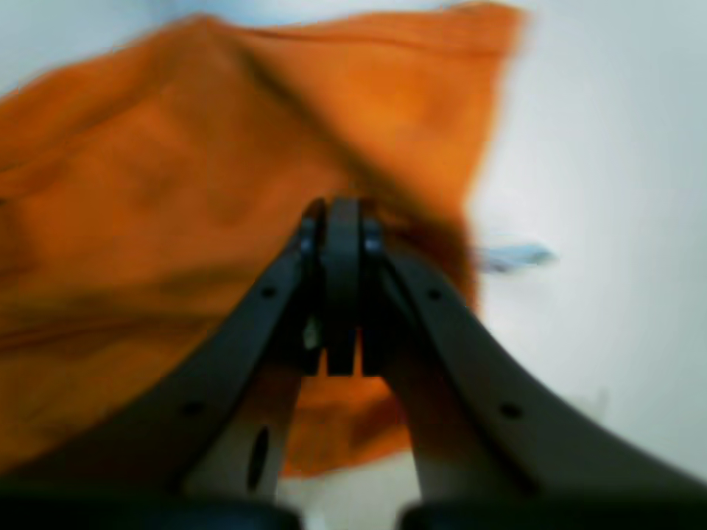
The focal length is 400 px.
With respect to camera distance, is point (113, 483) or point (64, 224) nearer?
point (113, 483)

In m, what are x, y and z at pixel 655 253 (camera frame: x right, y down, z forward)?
(0.115, -0.004, 0.154)

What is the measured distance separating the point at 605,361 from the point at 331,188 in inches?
5.16

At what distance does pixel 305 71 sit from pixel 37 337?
142mm

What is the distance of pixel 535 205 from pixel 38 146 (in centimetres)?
18.3

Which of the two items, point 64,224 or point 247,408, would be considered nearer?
point 247,408

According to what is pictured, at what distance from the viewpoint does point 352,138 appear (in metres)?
0.145

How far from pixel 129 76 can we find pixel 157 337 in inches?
3.72

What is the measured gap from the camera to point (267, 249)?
5.65 inches

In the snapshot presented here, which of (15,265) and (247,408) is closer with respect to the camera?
(247,408)

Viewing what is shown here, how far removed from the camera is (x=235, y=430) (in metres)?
0.058

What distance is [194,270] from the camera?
0.144 meters

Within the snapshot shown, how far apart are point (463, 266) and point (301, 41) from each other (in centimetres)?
9.9

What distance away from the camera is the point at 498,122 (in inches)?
5.60

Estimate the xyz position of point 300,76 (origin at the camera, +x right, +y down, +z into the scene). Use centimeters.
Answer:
(-1.9, -6.5, 14.0)

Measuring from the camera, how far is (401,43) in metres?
0.138

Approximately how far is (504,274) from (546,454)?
114 millimetres

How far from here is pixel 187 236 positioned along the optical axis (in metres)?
0.143

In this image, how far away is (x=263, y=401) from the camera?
7.0 centimetres

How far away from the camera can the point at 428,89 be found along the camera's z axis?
0.142 meters

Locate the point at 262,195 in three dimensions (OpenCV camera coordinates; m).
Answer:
(-0.033, -0.025, 0.144)
